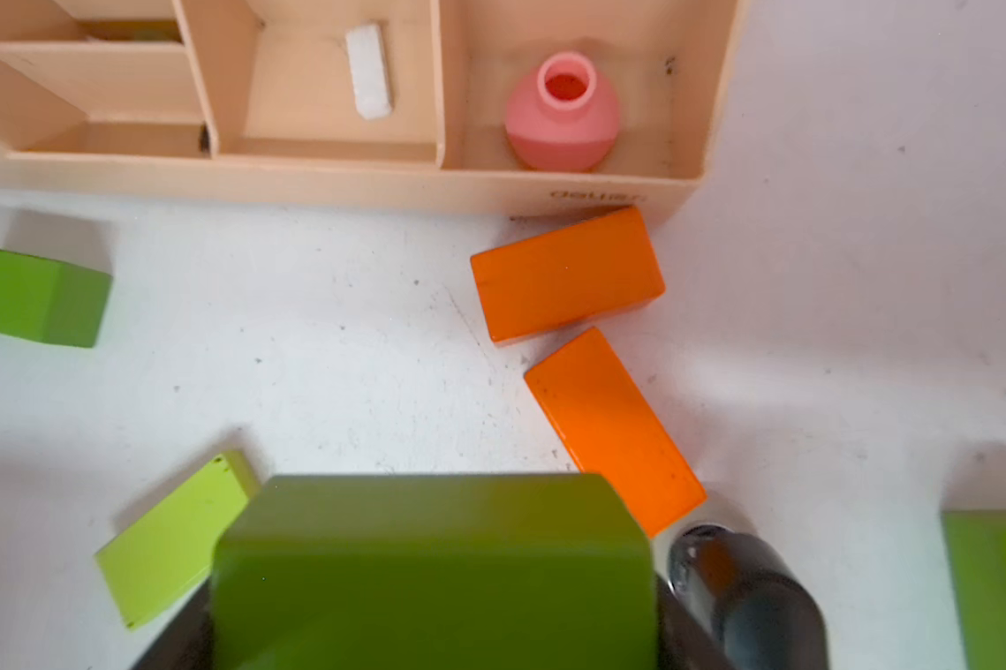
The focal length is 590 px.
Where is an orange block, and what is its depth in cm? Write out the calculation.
Pixel: (600, 414)
Opposite edges: (575, 463), (652, 412)
Apparent span = sqrt((652 - 575)^2 + (463 - 412)^2) = 92 px
True span ≈ 2.8 cm
Distance = focal length * true span / apparent span = 590 * 2.8 / 92 = 18.0 cm
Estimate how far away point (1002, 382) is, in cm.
20.1
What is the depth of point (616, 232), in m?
0.20
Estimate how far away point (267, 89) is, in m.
0.22
